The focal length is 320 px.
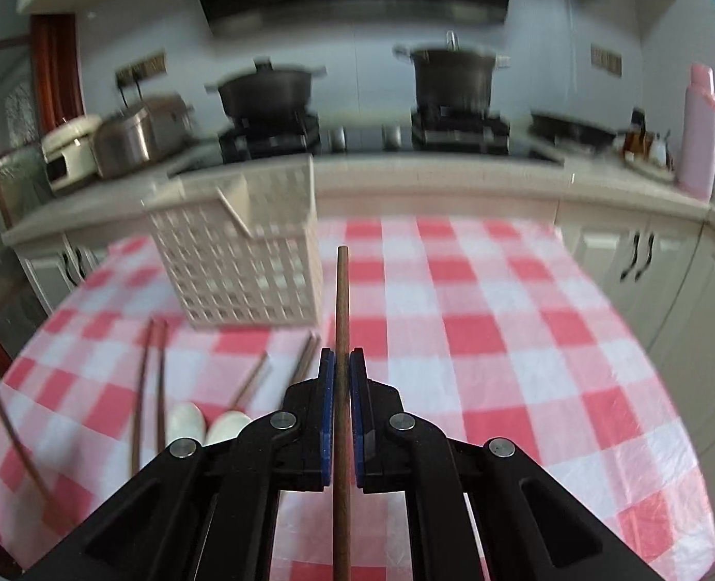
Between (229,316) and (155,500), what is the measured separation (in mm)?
265

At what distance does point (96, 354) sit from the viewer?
27.7 cm

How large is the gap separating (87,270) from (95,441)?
0.661 meters

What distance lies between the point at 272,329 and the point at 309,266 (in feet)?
0.283

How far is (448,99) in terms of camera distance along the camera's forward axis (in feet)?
1.946

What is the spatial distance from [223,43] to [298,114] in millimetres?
523

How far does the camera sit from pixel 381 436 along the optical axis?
0.079 m

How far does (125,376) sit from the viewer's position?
255 mm

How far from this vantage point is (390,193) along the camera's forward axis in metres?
0.492

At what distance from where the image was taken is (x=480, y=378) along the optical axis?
0.249 metres

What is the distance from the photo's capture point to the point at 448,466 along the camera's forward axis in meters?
0.064

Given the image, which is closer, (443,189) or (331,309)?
(331,309)

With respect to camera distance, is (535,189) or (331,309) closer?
(331,309)

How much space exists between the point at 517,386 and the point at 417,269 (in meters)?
0.198

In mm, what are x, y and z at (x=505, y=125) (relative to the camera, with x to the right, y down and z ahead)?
(339, -367, 594)

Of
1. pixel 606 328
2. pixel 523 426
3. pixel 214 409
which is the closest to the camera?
pixel 523 426

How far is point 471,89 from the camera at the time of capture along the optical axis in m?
0.570

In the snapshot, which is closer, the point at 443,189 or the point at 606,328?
the point at 606,328

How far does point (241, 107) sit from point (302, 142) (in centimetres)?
17.6

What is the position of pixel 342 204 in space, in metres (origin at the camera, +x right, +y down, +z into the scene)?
(-0.024, -0.140, 0.507)

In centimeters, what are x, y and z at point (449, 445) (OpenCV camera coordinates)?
(2.4, 3.9, 7.2)

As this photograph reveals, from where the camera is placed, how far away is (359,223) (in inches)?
20.12

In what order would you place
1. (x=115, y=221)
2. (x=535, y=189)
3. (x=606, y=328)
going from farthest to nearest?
(x=115, y=221)
(x=535, y=189)
(x=606, y=328)
